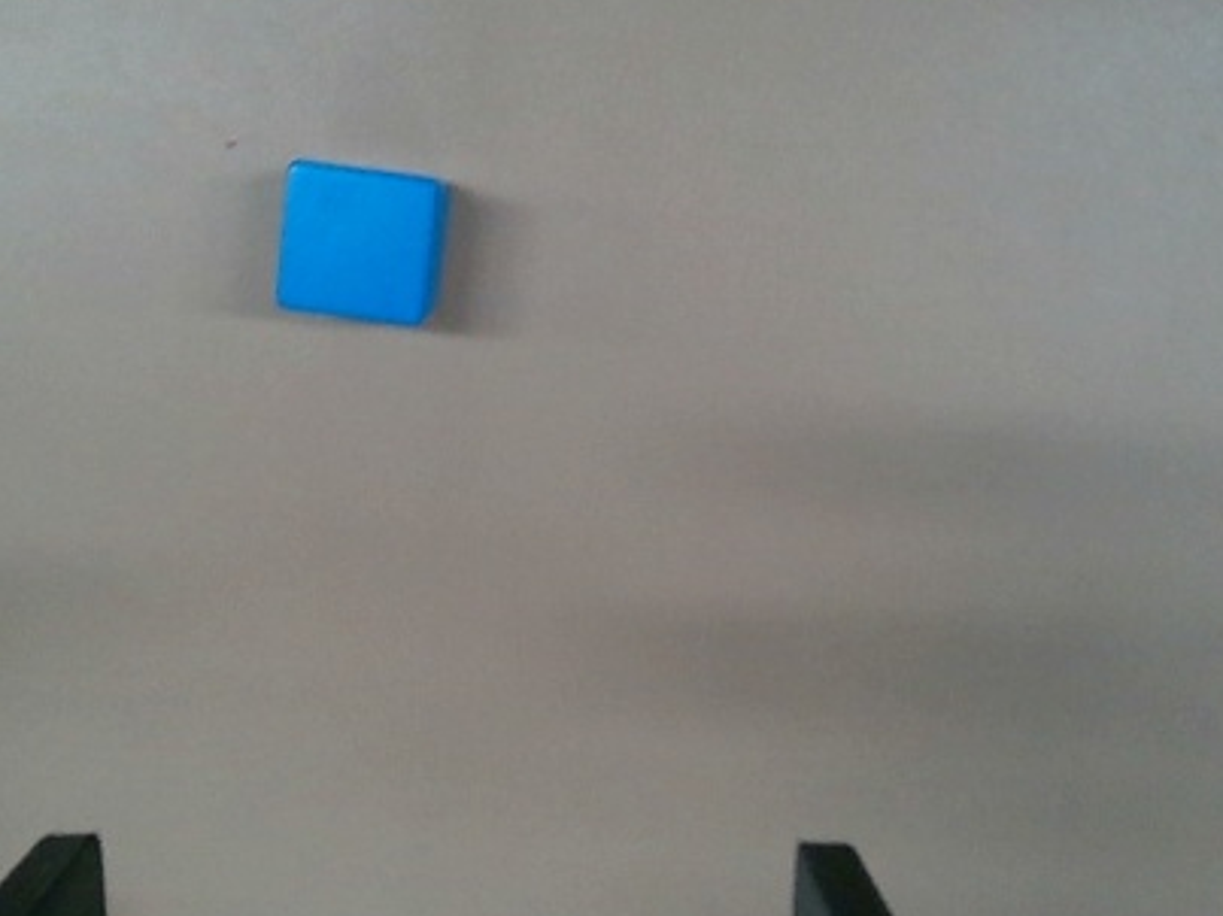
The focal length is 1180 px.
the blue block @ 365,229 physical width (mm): 52
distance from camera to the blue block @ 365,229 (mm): 383
